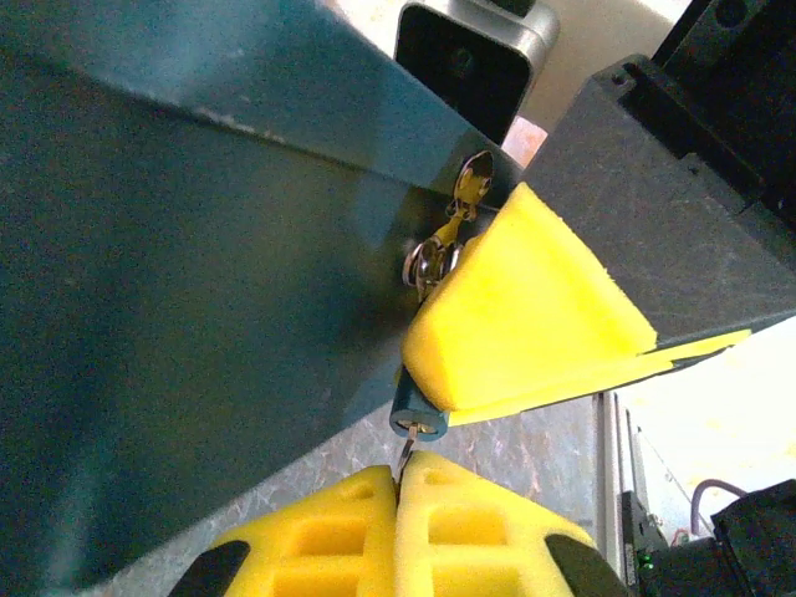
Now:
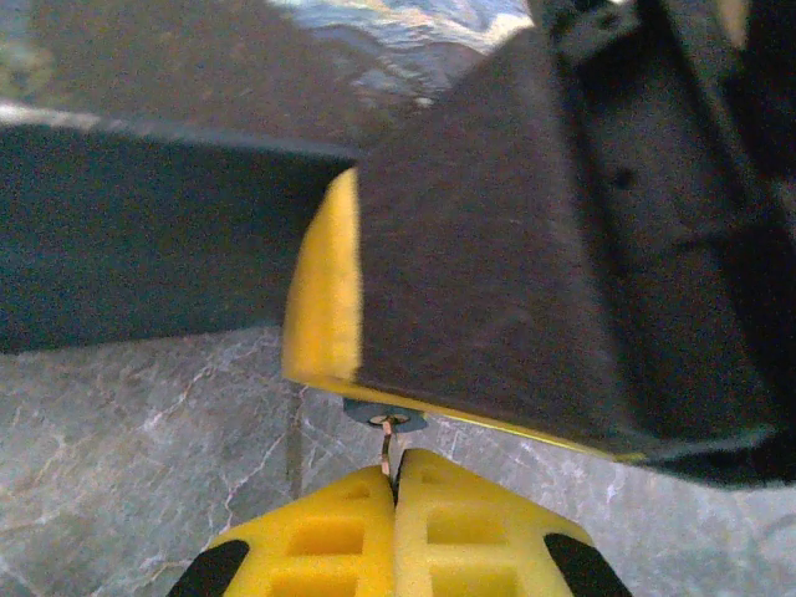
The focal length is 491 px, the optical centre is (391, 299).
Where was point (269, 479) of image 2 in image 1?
out of view
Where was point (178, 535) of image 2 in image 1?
out of view
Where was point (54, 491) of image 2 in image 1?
out of view
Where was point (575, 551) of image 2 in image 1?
on the gripper
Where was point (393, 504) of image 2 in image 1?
on the gripper
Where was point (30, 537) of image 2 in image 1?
out of view
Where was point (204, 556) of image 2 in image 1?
on the gripper
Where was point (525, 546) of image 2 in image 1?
on the gripper
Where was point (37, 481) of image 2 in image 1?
out of view
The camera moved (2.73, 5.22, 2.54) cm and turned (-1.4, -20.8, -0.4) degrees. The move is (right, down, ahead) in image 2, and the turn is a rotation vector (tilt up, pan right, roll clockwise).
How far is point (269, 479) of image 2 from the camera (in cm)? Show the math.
Same point in image 1: out of view, so can't triangulate
Depth ≈ 12.5 cm
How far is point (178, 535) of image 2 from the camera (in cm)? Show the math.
Same point in image 1: out of view, so can't triangulate
Depth ≈ 10.8 cm
